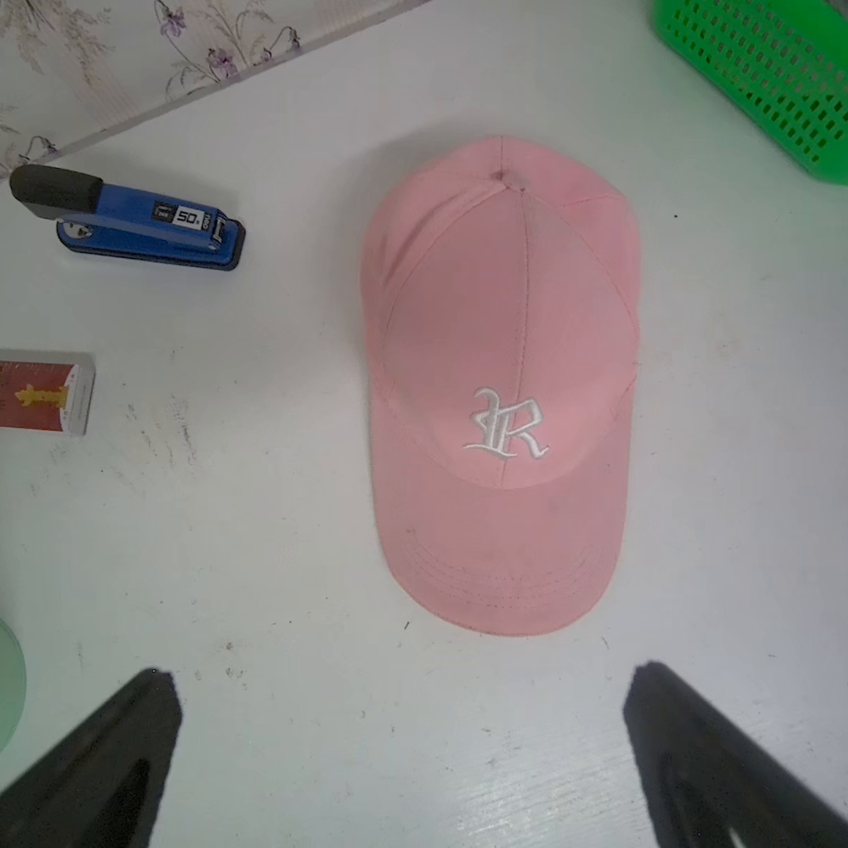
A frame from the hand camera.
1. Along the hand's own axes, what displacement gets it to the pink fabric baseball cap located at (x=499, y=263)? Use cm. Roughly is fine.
4 cm to the right / 5 cm up / 16 cm forward
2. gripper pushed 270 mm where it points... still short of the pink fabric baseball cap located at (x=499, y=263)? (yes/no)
no
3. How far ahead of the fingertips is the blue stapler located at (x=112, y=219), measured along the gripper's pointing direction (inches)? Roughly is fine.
12 in
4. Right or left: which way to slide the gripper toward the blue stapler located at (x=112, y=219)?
left
